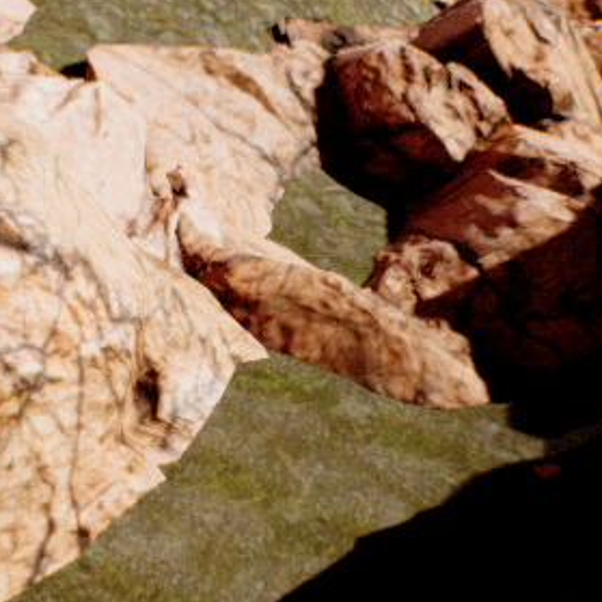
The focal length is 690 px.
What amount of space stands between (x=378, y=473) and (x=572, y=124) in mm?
18805

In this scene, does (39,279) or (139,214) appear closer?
(39,279)

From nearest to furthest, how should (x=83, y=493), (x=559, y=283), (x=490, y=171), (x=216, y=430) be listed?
(x=83, y=493) → (x=216, y=430) → (x=559, y=283) → (x=490, y=171)

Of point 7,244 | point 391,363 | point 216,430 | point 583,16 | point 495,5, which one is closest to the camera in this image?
point 7,244

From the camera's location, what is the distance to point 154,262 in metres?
15.8

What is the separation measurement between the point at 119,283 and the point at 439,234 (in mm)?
12224

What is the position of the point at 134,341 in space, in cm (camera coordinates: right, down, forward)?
(-287, 72, 1160)

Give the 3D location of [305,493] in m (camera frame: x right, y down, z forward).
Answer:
(0.05, 3.70, 13.10)

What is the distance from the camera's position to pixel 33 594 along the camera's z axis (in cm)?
1016

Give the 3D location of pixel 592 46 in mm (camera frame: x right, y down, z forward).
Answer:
(16538, -14492, 41719)

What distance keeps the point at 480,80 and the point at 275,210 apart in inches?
414

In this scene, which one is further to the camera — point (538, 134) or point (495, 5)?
point (495, 5)

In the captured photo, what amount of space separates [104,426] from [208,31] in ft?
66.8

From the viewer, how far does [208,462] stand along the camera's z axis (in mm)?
13032

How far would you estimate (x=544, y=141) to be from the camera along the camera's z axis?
77.3 feet

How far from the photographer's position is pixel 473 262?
19541 mm

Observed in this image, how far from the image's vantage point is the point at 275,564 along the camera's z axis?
11.6 meters

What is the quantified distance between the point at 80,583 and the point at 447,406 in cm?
885

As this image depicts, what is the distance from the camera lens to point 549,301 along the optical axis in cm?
1894

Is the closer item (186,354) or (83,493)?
(83,493)

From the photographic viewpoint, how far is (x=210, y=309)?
52.3 ft

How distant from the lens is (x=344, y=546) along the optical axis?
12252 mm

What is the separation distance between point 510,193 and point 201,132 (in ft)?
31.3
